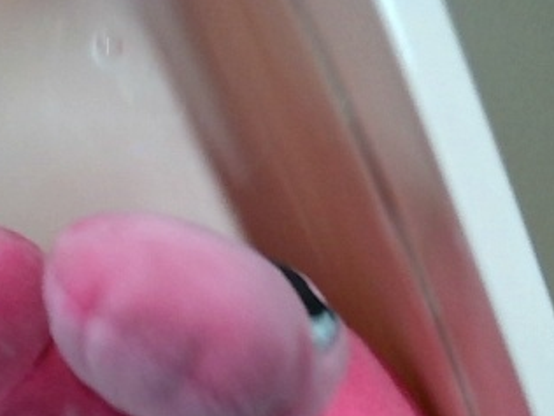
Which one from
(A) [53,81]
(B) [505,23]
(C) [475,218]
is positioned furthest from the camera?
(B) [505,23]

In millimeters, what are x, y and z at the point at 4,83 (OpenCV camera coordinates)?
(-97, -44, 240)

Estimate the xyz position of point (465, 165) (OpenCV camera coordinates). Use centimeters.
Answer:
(3.9, -0.8, 14.5)

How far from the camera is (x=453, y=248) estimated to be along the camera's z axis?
160mm

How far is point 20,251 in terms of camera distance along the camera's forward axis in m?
0.129

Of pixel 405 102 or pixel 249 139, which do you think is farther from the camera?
pixel 249 139

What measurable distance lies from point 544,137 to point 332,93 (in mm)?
88

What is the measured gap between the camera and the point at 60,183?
245 millimetres

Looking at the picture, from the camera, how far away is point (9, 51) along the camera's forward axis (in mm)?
240

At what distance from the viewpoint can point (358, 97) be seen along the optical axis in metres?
0.198

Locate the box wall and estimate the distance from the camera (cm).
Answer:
(437, 158), 14.5 cm

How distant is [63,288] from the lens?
4.55 inches

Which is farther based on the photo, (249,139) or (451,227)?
(249,139)

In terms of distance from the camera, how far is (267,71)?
25.5cm

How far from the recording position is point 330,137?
0.260 metres

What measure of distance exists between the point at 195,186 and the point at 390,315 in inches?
3.38

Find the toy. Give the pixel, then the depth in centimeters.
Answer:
(177,334), 11.4 centimeters

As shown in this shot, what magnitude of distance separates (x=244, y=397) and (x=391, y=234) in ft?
0.479
